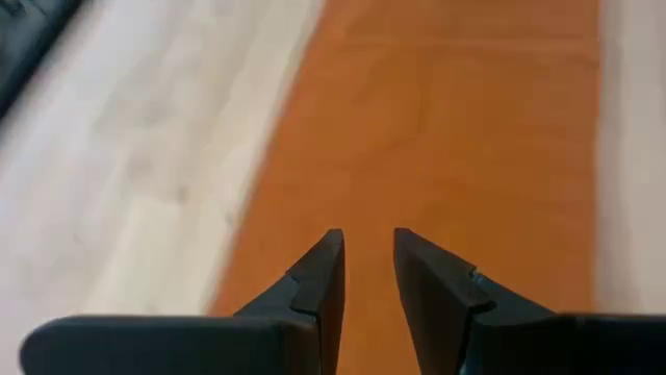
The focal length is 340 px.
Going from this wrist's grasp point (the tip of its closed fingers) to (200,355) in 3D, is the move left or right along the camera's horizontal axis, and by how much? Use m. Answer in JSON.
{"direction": "left", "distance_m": 0.025}

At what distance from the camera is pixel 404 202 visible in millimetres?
234

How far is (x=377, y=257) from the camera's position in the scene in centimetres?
22.4

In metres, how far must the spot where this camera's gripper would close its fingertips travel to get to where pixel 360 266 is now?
0.12

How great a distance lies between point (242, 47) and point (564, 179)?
292 mm

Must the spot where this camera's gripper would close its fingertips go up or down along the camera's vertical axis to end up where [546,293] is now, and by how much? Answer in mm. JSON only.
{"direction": "down", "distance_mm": 41}

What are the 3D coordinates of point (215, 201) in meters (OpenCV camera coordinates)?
(-0.095, 0.009, 0.266)

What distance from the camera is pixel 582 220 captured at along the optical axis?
20.7cm

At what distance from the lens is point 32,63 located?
1.221 feet

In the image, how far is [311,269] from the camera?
7.6cm

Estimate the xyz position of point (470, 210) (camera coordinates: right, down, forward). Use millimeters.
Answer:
(90, 14, 223)

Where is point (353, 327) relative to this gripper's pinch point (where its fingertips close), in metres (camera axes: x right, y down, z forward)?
(0.001, 0.067, 0.101)

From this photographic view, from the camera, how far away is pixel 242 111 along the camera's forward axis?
29.3 cm

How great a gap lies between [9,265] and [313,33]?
0.33m

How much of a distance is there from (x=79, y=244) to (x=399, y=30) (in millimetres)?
326

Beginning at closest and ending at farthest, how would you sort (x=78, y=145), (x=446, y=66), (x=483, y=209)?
(x=483, y=209) < (x=446, y=66) < (x=78, y=145)

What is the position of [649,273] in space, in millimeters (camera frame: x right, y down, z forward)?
(179, 47, 190)

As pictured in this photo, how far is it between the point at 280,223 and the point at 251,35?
19.7 centimetres

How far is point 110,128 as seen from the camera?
32.0cm

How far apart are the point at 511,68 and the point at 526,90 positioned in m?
0.02

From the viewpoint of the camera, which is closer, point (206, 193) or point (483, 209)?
point (483, 209)

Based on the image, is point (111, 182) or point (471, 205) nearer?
point (471, 205)

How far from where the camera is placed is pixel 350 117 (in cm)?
26.9

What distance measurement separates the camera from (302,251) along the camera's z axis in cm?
23.6

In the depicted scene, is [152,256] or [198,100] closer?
[152,256]

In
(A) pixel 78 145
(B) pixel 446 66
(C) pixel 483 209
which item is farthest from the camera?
(A) pixel 78 145

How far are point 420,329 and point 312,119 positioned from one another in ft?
0.72
